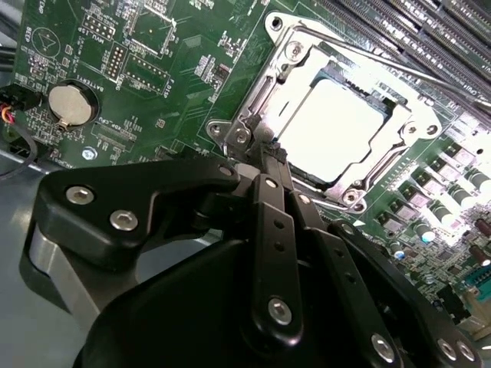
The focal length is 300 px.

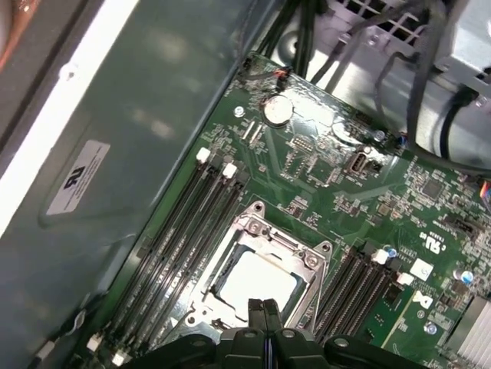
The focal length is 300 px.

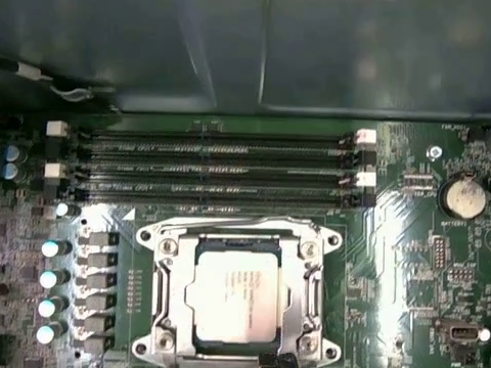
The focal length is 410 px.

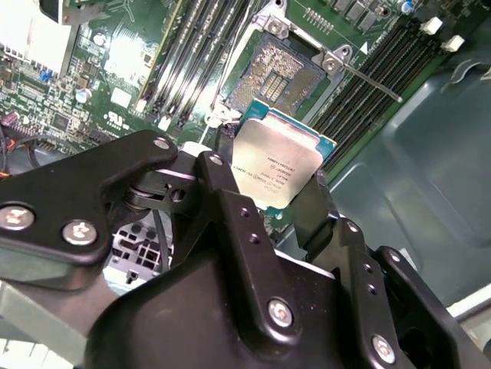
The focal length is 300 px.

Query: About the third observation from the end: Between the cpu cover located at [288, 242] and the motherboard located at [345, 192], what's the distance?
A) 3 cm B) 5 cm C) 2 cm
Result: B)
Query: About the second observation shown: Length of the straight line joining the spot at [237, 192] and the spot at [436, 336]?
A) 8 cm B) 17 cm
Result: B)
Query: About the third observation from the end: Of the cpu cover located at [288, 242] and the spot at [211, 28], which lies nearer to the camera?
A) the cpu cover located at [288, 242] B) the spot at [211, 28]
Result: B)
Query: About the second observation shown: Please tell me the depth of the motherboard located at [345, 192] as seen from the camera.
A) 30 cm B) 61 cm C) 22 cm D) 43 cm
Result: C)
